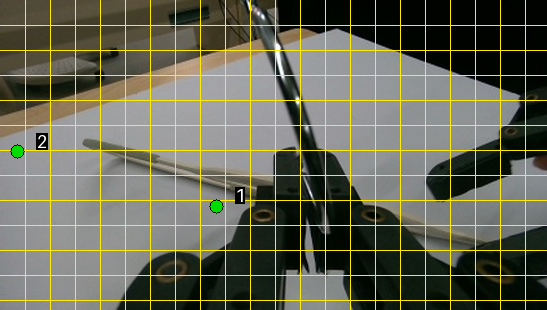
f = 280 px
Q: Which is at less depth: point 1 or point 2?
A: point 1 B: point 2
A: A
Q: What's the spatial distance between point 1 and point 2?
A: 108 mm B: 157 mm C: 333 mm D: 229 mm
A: D
